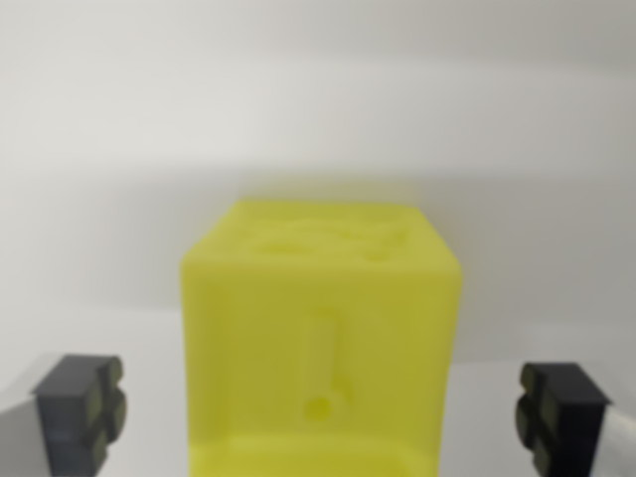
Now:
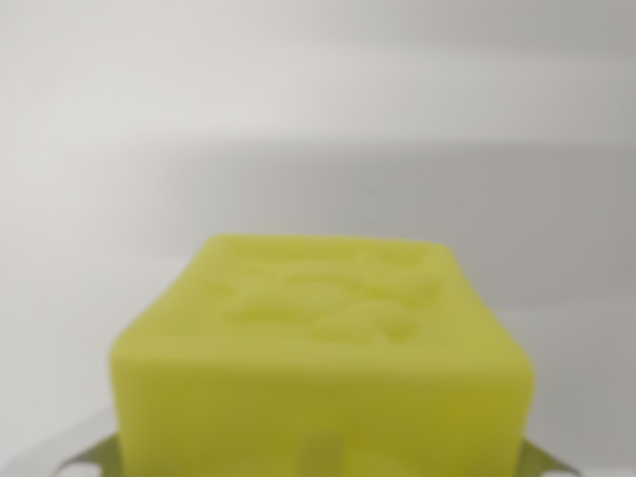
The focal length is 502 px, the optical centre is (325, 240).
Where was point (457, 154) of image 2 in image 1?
[482, 167]
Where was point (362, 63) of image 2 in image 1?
[365, 54]
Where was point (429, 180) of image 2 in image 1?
[448, 198]
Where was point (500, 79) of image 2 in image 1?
[537, 74]
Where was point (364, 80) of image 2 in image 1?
[368, 77]
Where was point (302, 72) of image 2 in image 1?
[291, 66]
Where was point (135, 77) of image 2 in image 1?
[84, 72]
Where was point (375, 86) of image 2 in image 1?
[381, 84]
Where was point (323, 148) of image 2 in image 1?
[318, 160]
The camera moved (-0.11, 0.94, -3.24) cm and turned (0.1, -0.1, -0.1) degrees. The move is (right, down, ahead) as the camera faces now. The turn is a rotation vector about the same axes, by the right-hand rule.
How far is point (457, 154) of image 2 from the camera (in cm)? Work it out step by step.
Same point in image 1: (482, 167)
Lens distortion: small
Corrected for the turn = (482, 167) rotated by (-0.1, 0.1, 0.1) degrees = (483, 168)
Parallax in x = 483 − 457 = 26 px
Pixels from centre = 483 − 325 = 158 px
Depth = (focal length × move right − pixels from centre × move ahead) / parallax = (502 × (-0.11) − 158 × (-3.24)) / 26 = (-55.22 − (-511.92)) / 26 = 456.7 / 26 = 17.6 cm
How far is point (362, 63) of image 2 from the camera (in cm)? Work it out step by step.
Same point in image 1: (365, 54)
Lens distortion: small
Corrected for the turn = (365, 54) rotated by (-0.1, 0.1, 0.1) degrees = (366, 55)
Parallax in y = 55 − 63 = -8 px, too small to triangulate
Estimated depth ≈ 16.7 cm
